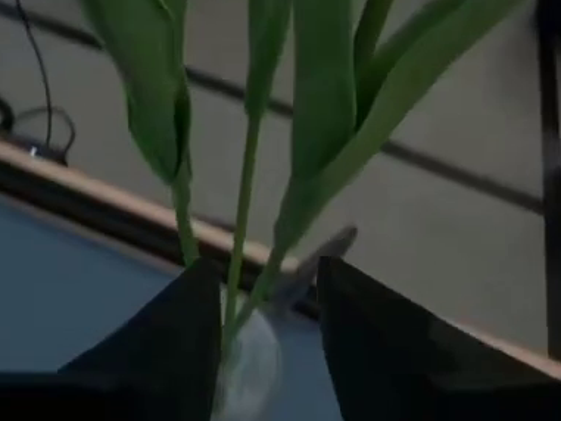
Query: How far into the scene is the surface at <551, 265>, counting from the camera?
Result: 60.4 in
Query: Give me the range from the camera to the surface at <224, 273>.
Result: 13.1 in
Query: depth from camera for the surface at <128, 218>
Result: 13.1 in
